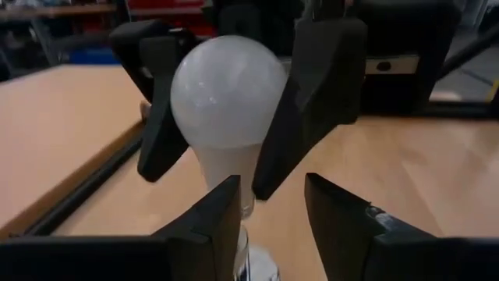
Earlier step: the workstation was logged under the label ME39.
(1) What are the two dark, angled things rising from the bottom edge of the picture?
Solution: Gripper fingers
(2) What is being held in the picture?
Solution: A light bulb
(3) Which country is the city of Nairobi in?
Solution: Kenya
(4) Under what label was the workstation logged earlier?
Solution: ME39
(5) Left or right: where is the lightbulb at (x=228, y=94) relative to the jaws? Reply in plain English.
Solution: Should be left.
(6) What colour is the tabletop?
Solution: Light brown
